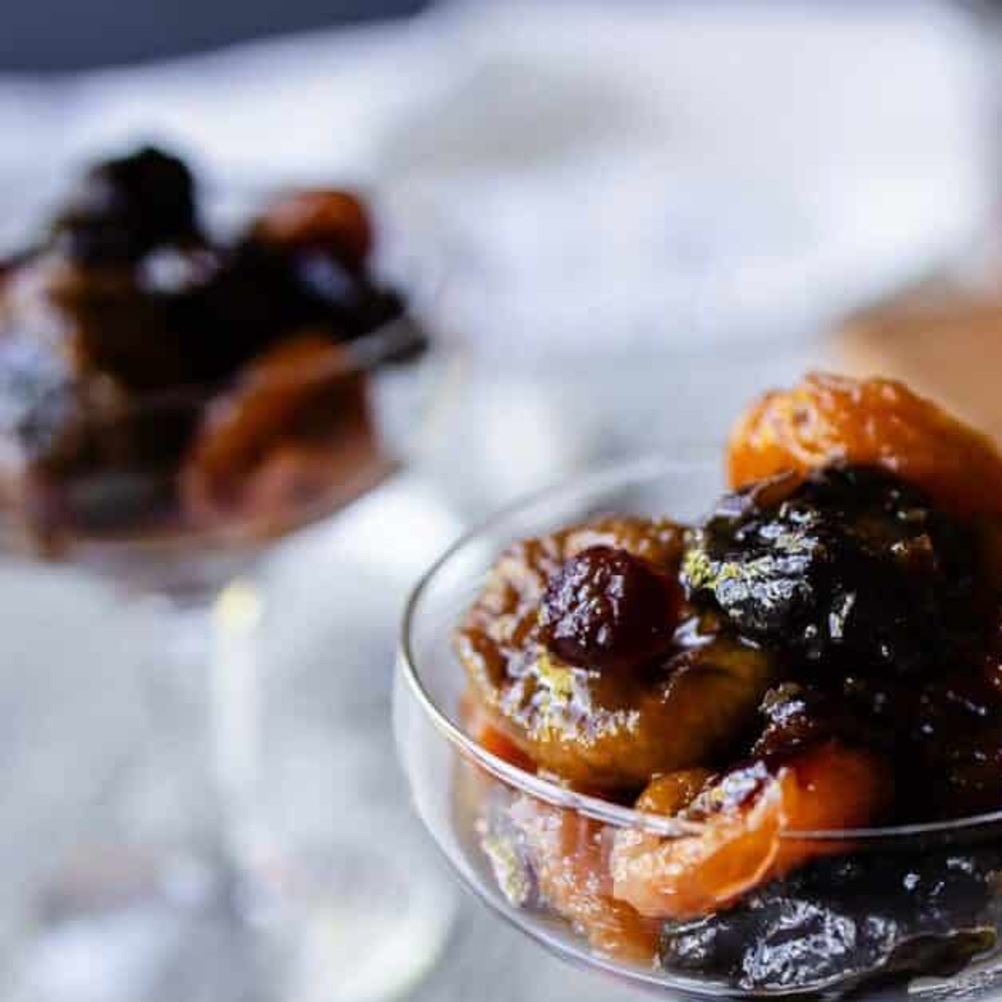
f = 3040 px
From where the picture was taken, the dried cherry at (x=609, y=609) is about 32.5 cm away.
The estimated depth of the prune at (x=854, y=924) from the camera is 31.7 cm.
Comparing the point at (x=365, y=819) and the point at (x=777, y=659), the smaller distance from the camera belongs to the point at (x=777, y=659).
In the comparison between the point at (x=966, y=844) and the point at (x=337, y=950), the closer to the camera is the point at (x=966, y=844).
